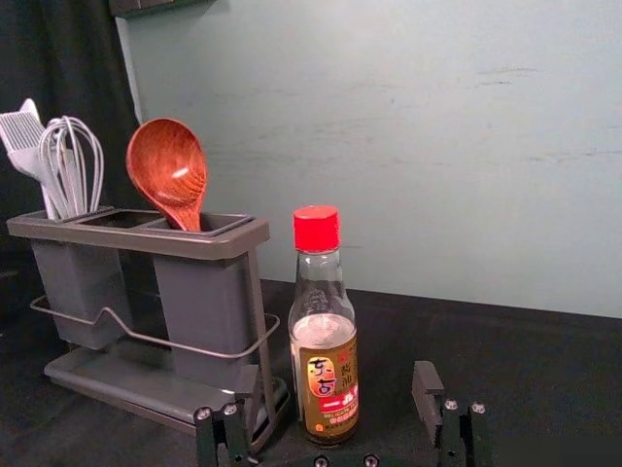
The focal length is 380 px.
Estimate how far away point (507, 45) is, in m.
0.63
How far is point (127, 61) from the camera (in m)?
0.90
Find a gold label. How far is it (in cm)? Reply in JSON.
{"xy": [328, 372], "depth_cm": 25.3}
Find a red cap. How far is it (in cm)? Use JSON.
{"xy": [316, 223], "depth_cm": 23.0}
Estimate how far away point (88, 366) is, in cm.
37.7
